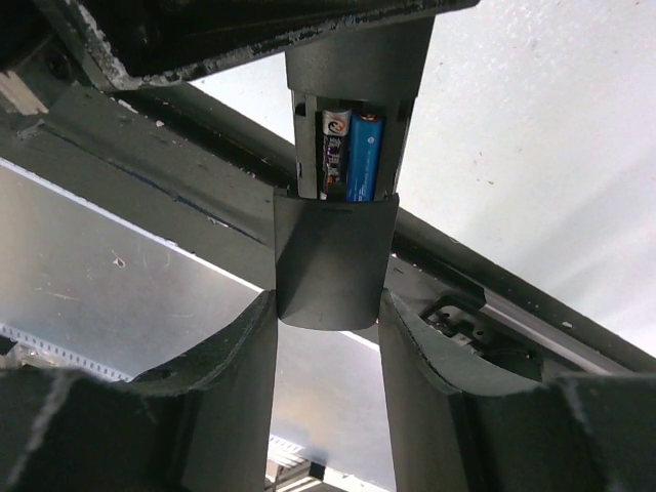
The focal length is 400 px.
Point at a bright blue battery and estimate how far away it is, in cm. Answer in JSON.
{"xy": [365, 127], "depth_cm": 10.8}
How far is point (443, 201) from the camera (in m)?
0.302
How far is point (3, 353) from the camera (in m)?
0.601
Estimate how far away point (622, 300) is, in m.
0.333
